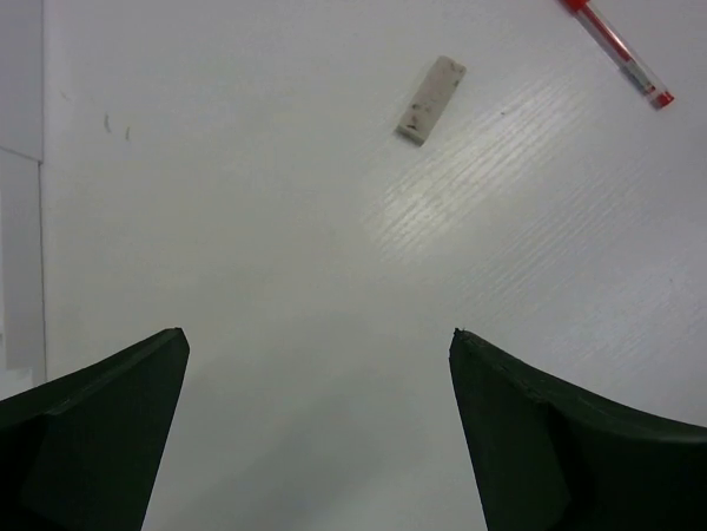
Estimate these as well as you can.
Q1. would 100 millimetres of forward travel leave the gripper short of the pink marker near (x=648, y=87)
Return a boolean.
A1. true

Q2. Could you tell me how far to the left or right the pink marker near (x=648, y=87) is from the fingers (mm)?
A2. 212 right

